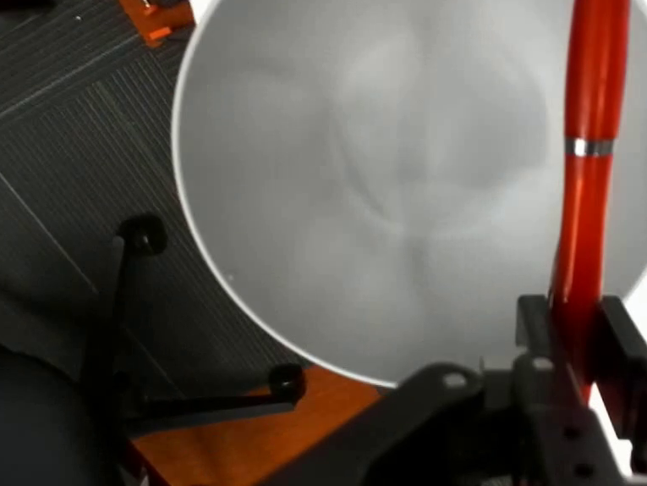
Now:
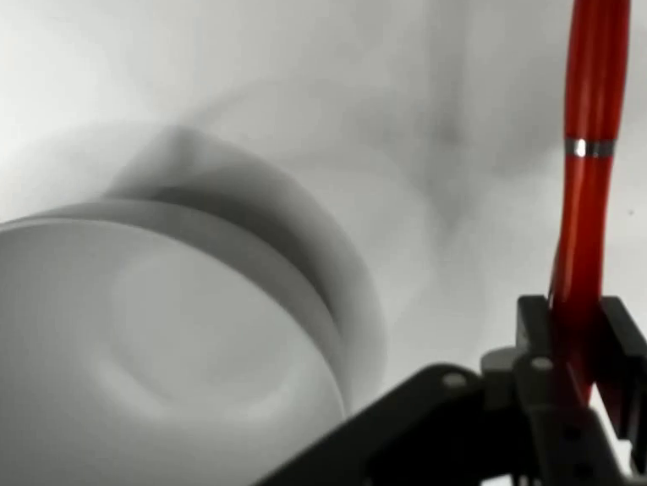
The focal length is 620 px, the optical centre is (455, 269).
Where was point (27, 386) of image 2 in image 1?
[281, 223]
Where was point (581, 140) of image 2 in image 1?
moved
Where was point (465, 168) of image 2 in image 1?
out of view
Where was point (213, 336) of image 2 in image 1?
[456, 142]
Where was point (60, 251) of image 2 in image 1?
[305, 35]
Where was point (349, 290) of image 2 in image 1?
hidden
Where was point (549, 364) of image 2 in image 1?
on the gripper
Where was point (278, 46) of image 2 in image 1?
out of view
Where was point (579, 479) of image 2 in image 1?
on the gripper
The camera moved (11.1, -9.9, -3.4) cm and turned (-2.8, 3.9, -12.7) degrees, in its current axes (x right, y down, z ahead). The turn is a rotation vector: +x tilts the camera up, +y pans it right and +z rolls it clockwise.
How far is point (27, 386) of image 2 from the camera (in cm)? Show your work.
In image 1: (281, 223)
Lens distortion: small
With the camera's turn undone = (281, 223) rotated by (2.8, -3.9, 12.7) degrees = (252, 148)
Shift in y = 148 − 386 = -238 px
Pixels from centre = 148 − 269 = -121 px
Depth = (focal length × move down − pixels from centre × move ahead) ÷ shift = (620 × (-9.9) − (-121) × (-3.4)) ÷ (-238) = (-6138 − 411.4) ÷ (-238) = -6549.4 ÷ (-238) = 27.5 cm
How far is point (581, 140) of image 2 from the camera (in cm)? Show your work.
In image 1: it moved, so can't triangulate
Depth ≈ 14.6 cm
